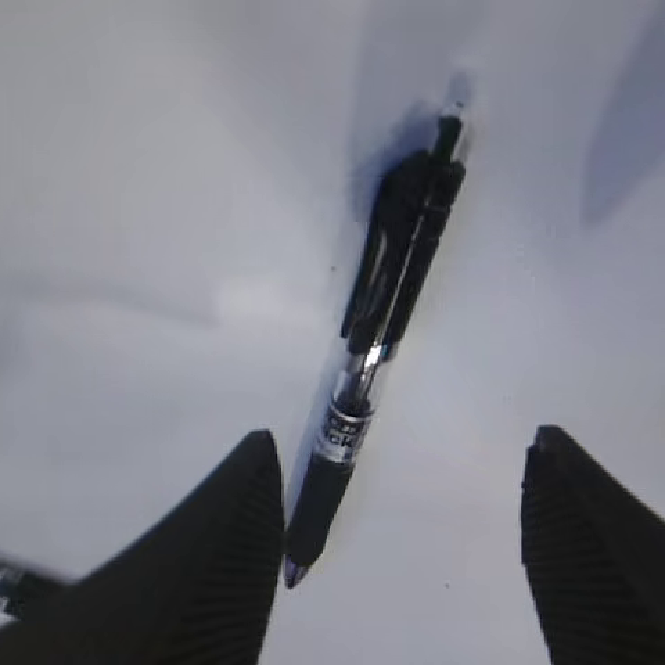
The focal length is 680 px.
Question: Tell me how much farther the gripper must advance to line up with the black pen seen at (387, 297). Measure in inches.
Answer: Close to 1.5 inches.

